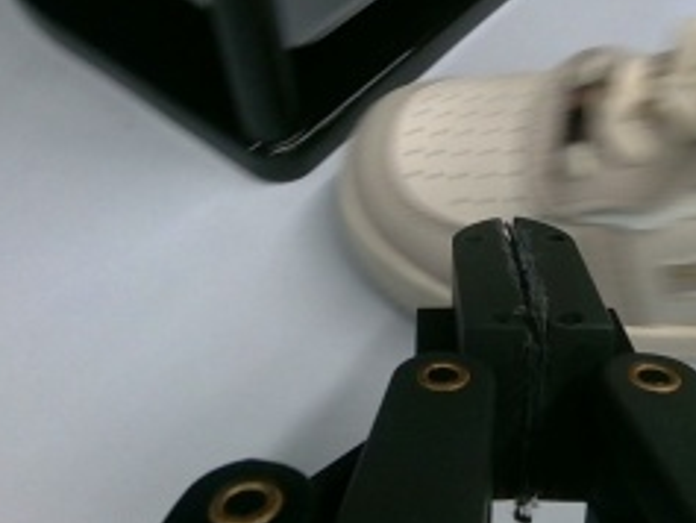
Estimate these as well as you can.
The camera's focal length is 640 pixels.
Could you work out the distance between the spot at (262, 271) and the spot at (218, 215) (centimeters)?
2.4 cm
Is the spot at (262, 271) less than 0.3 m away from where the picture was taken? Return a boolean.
True
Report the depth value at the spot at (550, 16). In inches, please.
9.3 in
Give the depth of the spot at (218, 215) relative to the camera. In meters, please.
0.198 m
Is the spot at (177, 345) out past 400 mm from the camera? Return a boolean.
False
